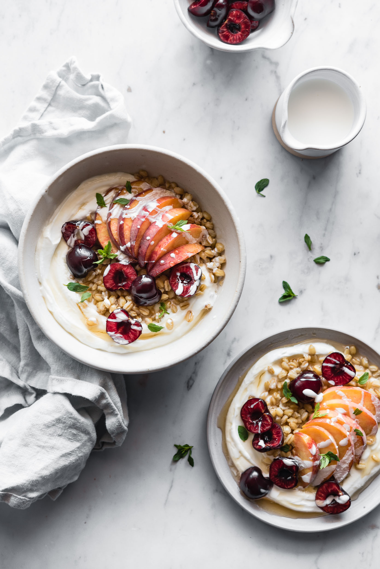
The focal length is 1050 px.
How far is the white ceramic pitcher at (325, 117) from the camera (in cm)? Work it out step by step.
Edge pixels: (272, 113), (366, 113)
True span ≈ 7.4 cm
Span in pixels = 366 - 272 = 94 px
Distance = focal length · true span / span in pixels = 1050 · 7.4 / 94 = 82.7 cm
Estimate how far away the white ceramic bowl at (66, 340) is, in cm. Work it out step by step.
Edge pixels: (132, 144), (132, 373)
True span ≈ 17.5 cm
Span in pixels = 373 - 144 = 229 px
Distance = focal length · true span / span in pixels = 1050 · 17.5 / 229 = 80.2 cm
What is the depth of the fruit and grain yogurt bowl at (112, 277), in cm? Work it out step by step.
Edge pixels: (35, 259), (225, 259)
True span ≈ 14.6 cm
Span in pixels = 225 - 35 = 190 px
Distance = focal length · true span / span in pixels = 1050 · 14.6 / 190 = 80.7 cm
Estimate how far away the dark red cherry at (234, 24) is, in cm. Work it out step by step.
Edge pixels: (234, 9), (234, 44)
True span ≈ 2.8 cm
Span in pixels = 44 - 9 = 35 px
Distance = focal length · true span / span in pixels = 1050 · 2.8 / 35 = 84.0 cm
